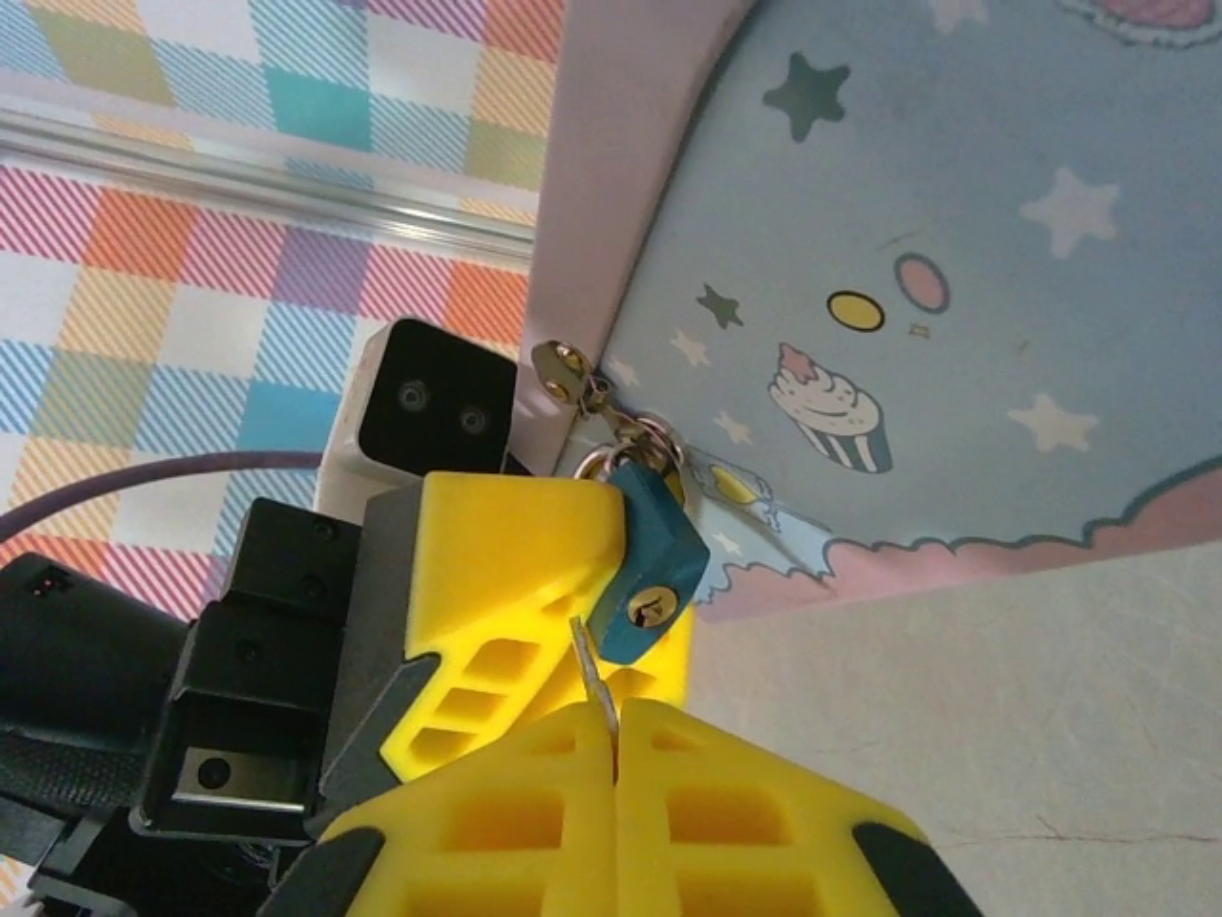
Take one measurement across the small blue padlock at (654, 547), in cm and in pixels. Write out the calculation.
Real size ≈ 3.0 cm
Edges: (639, 657), (664, 477)
Apparent size = √((664 − 639)² + (657 − 477)²) = 182 px
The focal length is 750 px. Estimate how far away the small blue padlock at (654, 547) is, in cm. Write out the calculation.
Depth = focal length × real size / apparent size = 750 × 3.0 / 182 = 12.4 cm
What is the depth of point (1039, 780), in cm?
18.3
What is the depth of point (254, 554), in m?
0.160
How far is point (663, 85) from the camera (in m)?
0.069
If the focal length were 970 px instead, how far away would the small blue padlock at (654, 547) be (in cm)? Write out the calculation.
Depth = focal length × real size / apparent size = 970 × 3.0 / 182 = 16.0 cm
